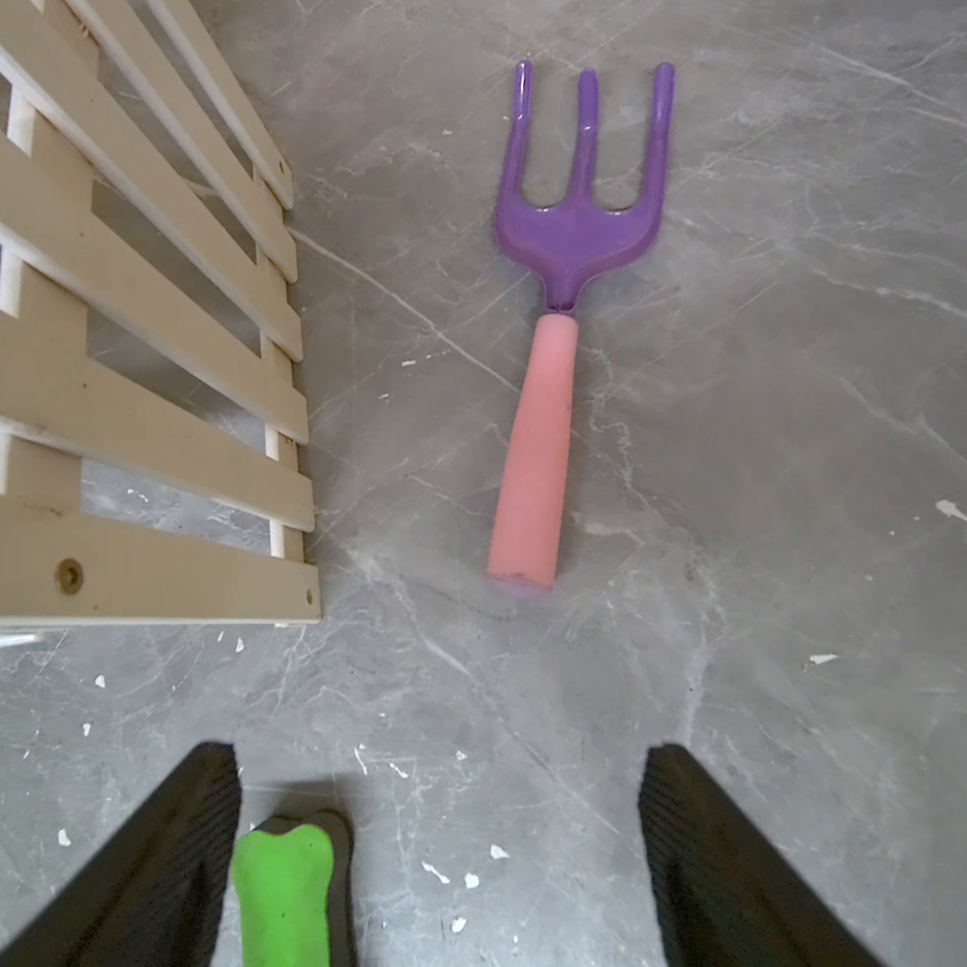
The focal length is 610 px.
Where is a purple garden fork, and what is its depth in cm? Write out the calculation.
Position in the image: (568, 240)
Edges: (524, 590), (597, 80)
Apparent size = √((597 - 524)² + (590 - 80)²) = 515 px
Real size ≈ 20.9 cm
Depth = focal length × real size / apparent size = 610 × 20.9 / 515 = 24.8 cm
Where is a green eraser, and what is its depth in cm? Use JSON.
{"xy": [280, 867], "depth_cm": 20.8}
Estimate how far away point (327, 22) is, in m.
0.337
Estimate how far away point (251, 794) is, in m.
0.237
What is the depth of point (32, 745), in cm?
26.0
